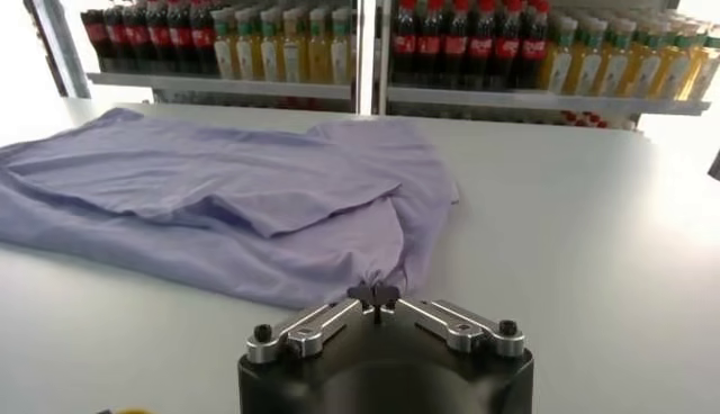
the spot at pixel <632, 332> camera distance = 259 millimeters
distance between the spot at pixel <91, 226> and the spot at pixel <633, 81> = 1231 millimeters
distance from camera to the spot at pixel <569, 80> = 1031 millimeters
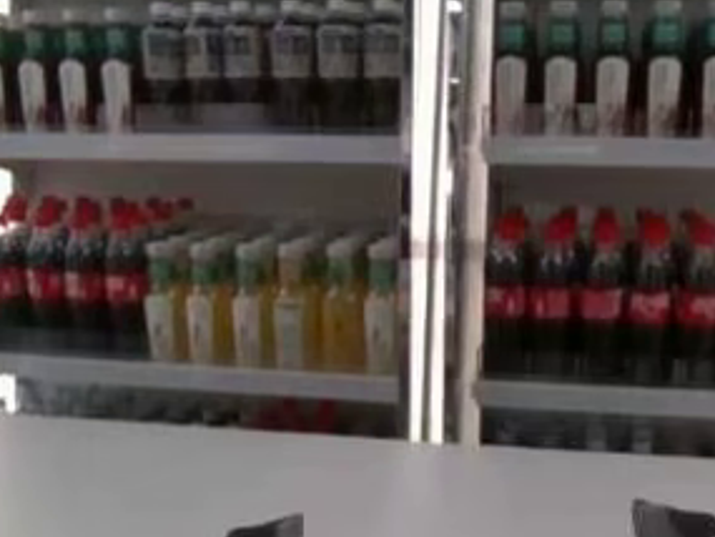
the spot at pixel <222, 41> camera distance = 1337 millimeters
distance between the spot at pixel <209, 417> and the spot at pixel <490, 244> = 632 millimeters
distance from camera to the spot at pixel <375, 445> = 725 millimeters
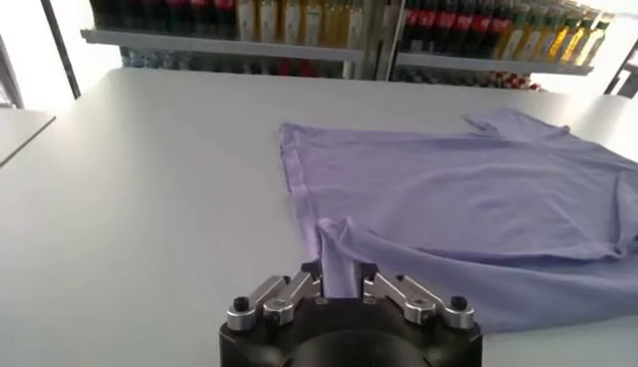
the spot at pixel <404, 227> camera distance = 337 millimeters
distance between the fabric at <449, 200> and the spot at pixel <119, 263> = 338 millimeters
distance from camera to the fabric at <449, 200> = 381 millimeters
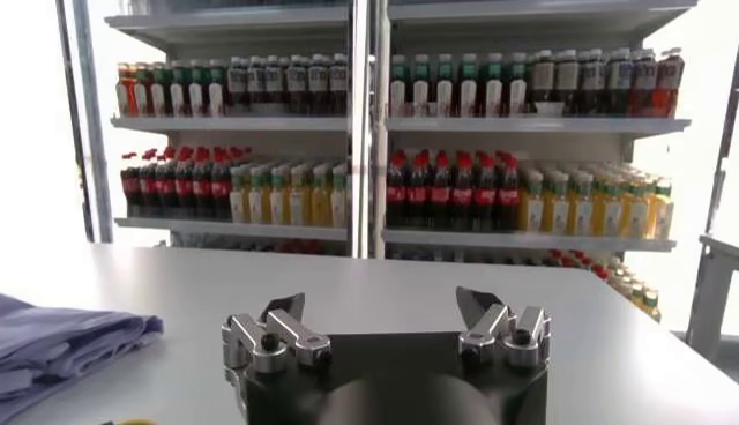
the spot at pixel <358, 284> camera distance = 620 millimeters
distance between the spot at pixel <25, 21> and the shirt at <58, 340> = 2024 millimeters
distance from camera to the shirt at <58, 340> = 368 millimeters
